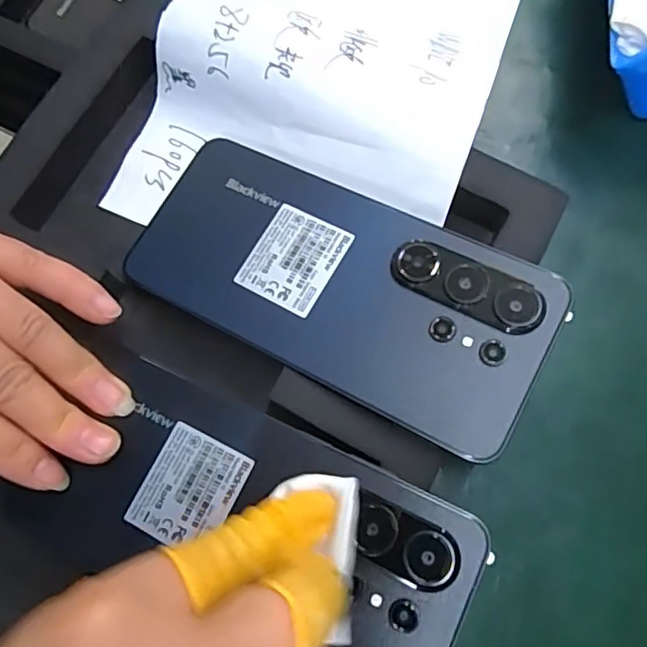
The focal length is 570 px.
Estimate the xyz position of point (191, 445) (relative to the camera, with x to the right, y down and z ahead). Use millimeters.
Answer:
(-49, 46, 215)

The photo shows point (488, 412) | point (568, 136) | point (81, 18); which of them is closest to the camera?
point (488, 412)

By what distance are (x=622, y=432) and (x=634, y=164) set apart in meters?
0.130

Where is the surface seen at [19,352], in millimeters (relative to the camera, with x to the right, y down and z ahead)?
(-110, 10, 208)

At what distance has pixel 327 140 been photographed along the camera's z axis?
248 millimetres

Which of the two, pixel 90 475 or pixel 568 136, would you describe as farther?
pixel 568 136

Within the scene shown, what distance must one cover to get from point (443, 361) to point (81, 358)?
0.447 ft

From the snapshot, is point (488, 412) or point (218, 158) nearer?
point (488, 412)

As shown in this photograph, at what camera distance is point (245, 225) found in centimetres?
24.2

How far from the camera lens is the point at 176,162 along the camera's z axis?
0.265 m

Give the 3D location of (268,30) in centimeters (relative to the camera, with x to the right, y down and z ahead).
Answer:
(-2.4, -12.7, 24.8)

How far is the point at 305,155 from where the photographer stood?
252 mm

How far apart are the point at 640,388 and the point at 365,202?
145 mm

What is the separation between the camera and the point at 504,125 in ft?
0.922

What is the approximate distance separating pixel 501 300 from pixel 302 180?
0.321ft

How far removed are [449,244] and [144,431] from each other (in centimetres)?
13.8

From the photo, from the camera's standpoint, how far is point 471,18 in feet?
0.911

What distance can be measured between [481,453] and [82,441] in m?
0.144

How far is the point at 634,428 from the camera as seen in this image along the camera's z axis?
0.245 metres

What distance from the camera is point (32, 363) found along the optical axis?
0.690 feet

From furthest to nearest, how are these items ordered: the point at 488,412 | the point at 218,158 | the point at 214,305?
the point at 218,158 > the point at 214,305 > the point at 488,412

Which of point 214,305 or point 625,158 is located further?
point 625,158

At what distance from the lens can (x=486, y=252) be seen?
21.9 cm
